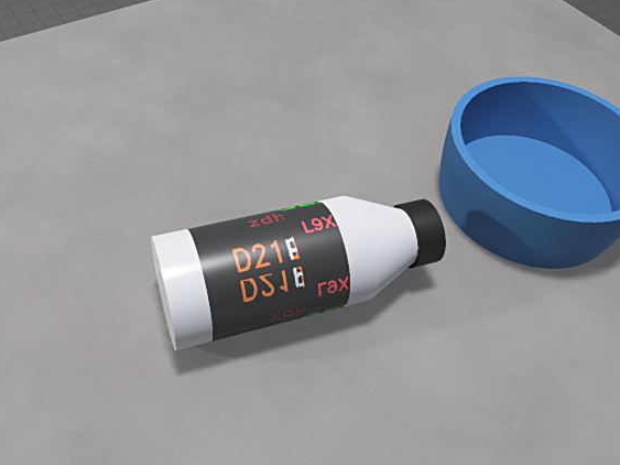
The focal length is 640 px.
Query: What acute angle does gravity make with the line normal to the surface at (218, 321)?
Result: 75°
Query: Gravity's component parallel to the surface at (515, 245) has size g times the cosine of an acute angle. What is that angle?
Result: 7°
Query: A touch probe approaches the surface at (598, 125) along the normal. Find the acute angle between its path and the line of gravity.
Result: 87°
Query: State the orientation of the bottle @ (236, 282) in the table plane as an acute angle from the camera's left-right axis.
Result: 20°
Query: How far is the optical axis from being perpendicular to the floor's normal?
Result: 51°
